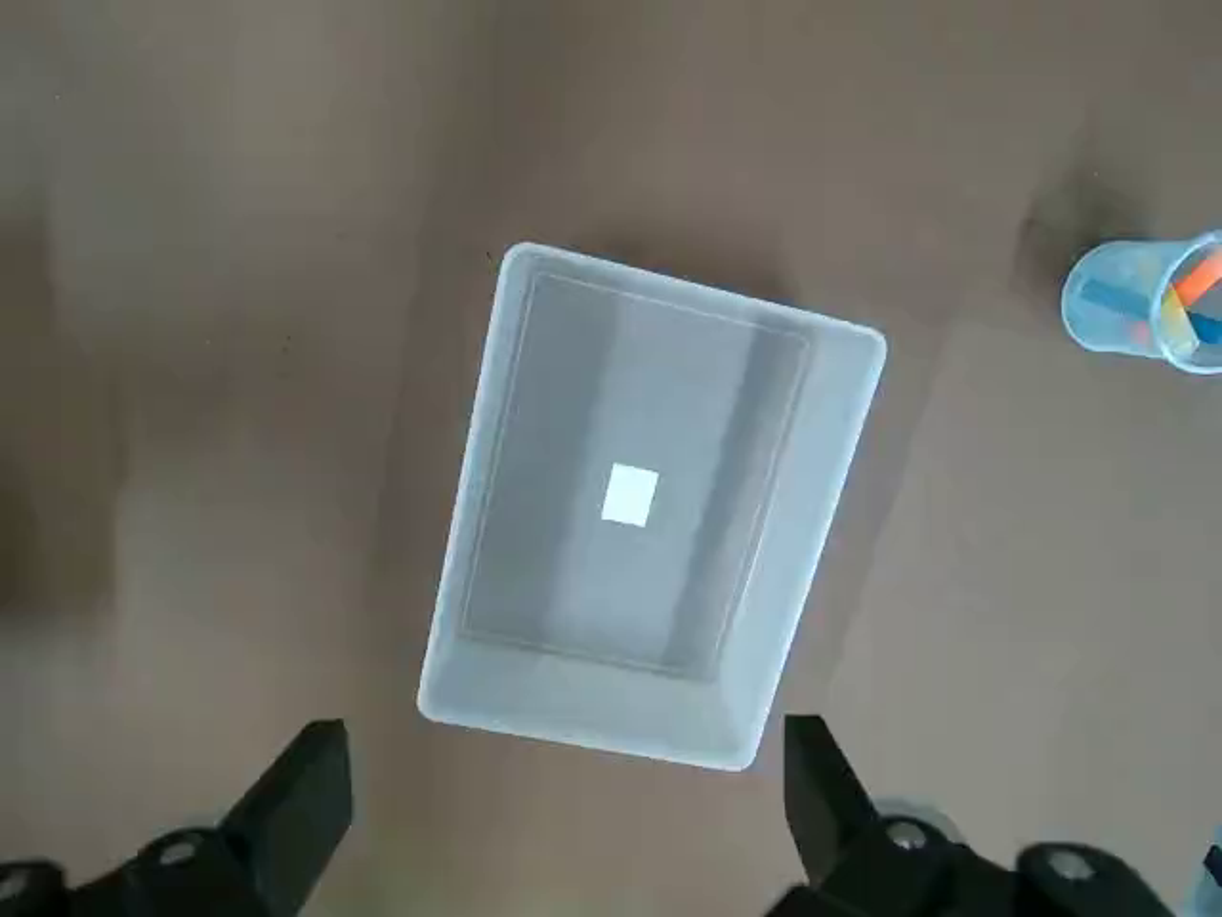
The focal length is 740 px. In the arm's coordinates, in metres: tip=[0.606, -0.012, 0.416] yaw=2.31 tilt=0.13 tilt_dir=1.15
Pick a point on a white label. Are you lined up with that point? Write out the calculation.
White label: pixel (631, 488)
Where the gripper would land: (574, 406)
Gap right in the picture ≈ 0.041 m
Gap up in the picture ≈ -0.065 m
Picture right, in the arm's axes = (cos(yaw), sin(yaw)) = (cos(2.31), sin(2.31)) = (-0.674, 0.739)
Picture up, in the arm's axes = (-sin(yaw), cos(yaw)) = (-0.739, -0.674)
Move = gap right * picture right + gap up * picture up = 0.041 * (-0.674, 0.739) + (-0.065) * (-0.739, -0.674) = (0.020, 0.074) m
Goal = tip + move = (0.606, -0.012) + (0.020, 0.074) = (0.626, 0.062) m
Length of the move = sqrt(0.020^2 + 0.074^2) = 0.077 m
Lined up (within 0.02 m)? 0.077 >= 0.02, so no
